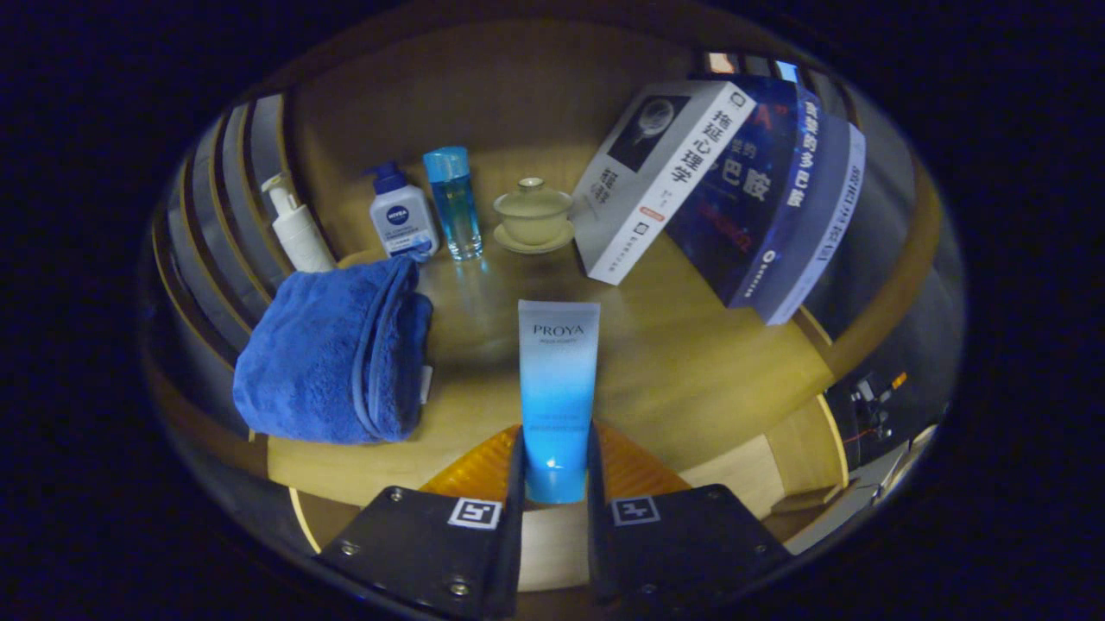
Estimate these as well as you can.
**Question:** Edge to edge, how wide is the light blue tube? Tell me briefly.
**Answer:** Side to side, the width of the light blue tube is about 3.2 centimeters.

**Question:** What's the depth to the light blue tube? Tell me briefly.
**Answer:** The z-distance from the camera to the light blue tube is 11.8 centimeters.

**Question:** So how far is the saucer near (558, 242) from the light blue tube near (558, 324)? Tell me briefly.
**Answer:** The saucer near (558, 242) and the light blue tube near (558, 324) are 18.7 centimeters apart.

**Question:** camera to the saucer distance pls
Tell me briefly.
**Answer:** Along the camera's viewing axis, the saucer is 27.9 centimeters out.

